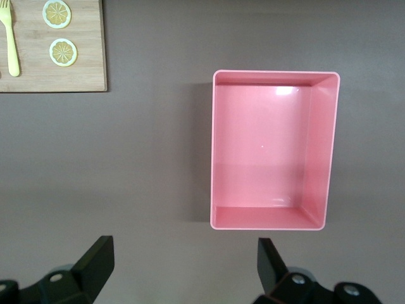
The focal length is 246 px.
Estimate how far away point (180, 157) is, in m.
0.59
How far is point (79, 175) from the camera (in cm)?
59.7
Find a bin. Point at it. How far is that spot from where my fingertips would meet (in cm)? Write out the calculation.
Where the fingertips would meet: at (188, 242), depth ≈ 16.4 cm
Bin: at (271, 218), depth ≈ 55.2 cm
Forward = object depth - fingertip depth = 55.2 - 16.4 = 38.8 cm
Right of the fingertips ≈ 16.4 cm
Down from the fingertips ≈ 8.9 cm
Distance = √(forward² + right² + down²) = √(38.8² + 16.4² + 8.9²) = 43.1 cm
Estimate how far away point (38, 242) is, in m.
0.62
